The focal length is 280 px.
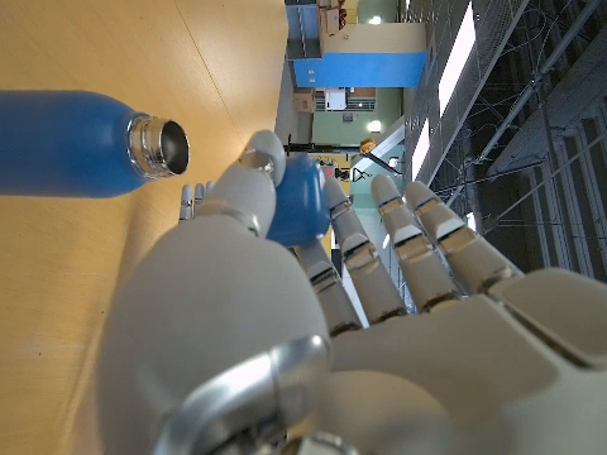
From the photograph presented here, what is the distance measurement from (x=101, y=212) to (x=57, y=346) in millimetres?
173

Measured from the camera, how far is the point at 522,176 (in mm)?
4361

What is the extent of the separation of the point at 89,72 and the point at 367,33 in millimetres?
6485

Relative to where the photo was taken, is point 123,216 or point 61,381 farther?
point 123,216

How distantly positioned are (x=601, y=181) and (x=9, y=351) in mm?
4498

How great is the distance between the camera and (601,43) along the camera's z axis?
2.645 meters

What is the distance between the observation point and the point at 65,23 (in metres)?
0.379

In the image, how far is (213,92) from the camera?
2.539 ft

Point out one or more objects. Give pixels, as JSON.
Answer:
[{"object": "small blue bottle cap", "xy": [295, 200]}]

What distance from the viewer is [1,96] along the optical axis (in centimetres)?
19.8

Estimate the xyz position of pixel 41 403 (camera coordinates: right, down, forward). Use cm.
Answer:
(-31.8, 19.8, 35.0)

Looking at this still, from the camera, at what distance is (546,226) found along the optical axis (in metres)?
3.722

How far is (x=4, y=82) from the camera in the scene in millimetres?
316

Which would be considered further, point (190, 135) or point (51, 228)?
point (190, 135)

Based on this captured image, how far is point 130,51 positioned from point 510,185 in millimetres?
5553

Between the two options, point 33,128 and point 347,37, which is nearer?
point 33,128

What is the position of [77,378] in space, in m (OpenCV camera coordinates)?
(-0.311, 0.193, 0.398)

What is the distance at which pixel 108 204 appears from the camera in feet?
1.460
